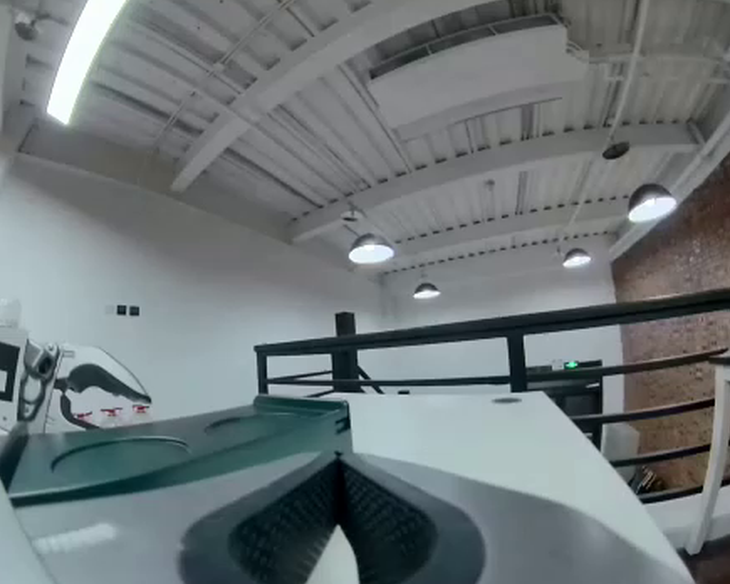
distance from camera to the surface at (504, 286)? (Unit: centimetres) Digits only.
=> 458.5
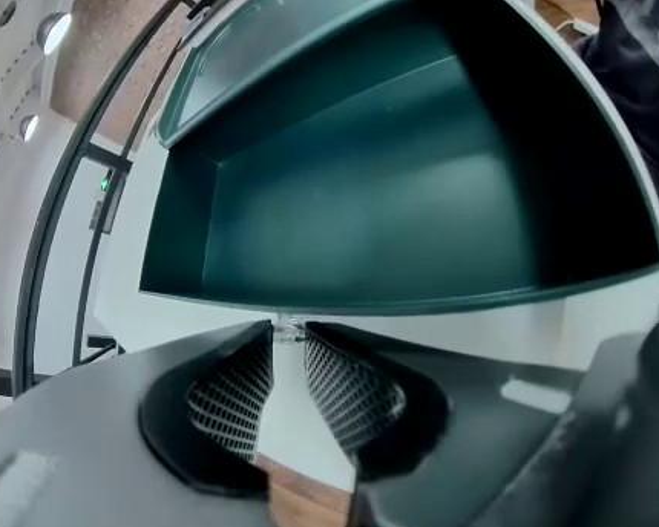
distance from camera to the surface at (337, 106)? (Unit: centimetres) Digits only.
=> 14.2
